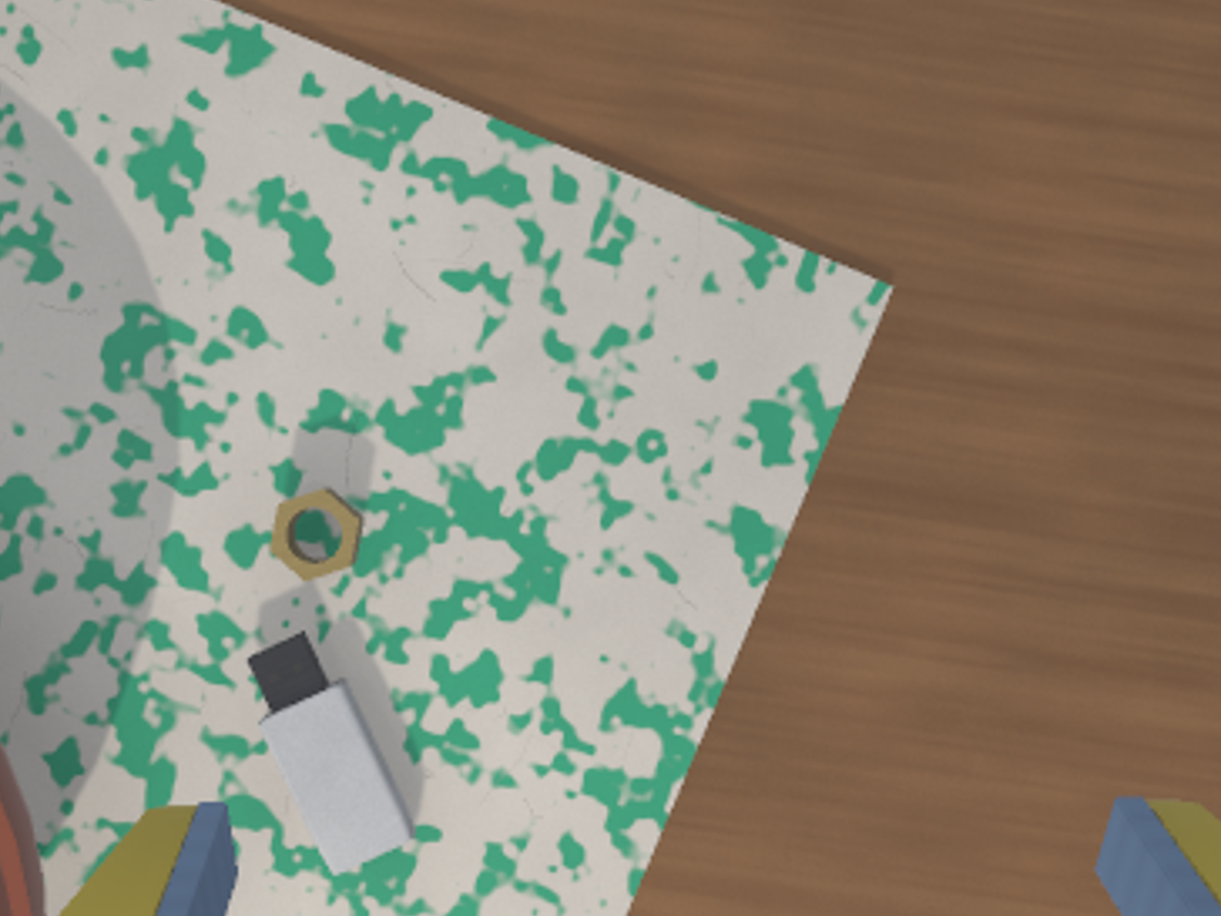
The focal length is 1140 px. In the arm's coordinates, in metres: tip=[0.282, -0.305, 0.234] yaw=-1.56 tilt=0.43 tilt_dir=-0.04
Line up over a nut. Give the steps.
Nut: at (290, 545)
Going straight down, the gripper lands at: (571, 607)
Gap right in the picture ≈ -0.056 m
Gap up in the picture ≈ 0.014 m
Picture right, in the arm's axes = (cos(yaw), sin(yaw)) = (cos(-1.56), sin(-1.56)) = (0.011, -1.000)
Picture up, in the arm's axes = (-sin(yaw), cos(yaw)) = (1.000, 0.011)
Move = gap right × picture right + gap up × picture up = -0.056 × (0.011, -1.000) + 0.014 × (1.000, 0.011) = (0.013, 0.056) m
Target = tip + move = (0.282, -0.305) + (0.013, 0.056) = (0.295, -0.249) m
Distance to move = √(0.013² + 0.056²) = 0.057 m
Lined up before moving (within 0.02 m)? 0.057 ≥ 0.02, so no
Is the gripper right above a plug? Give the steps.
Plug: at (330, 756)
Going straight down, the gripper lands at: (571, 607)
Gap right in the picture ≈ -0.048 m
Gap up in the picture ≈ -0.027 m
Picture right, in the arm's axes = (cos(yaw), sin(yaw)) = (cos(-1.56), sin(-1.56)) = (0.011, -1.000)
Picture up, in the arm's axes = (-sin(yaw), cos(yaw)) = (1.000, 0.011)
Move = gap right × picture right + gap up × picture up = -0.048 × (0.011, -1.000) + (-0.027) × (1.000, 0.011) = (-0.028, 0.048) m
Target = tip + move = (0.282, -0.305) + (-0.028, 0.048) = (0.254, -0.257) m
Distance to move = √((-0.028)² + 0.048²) = 0.056 m
Lined up (within 0.02 m)? 0.056 ≥ 0.02, so no
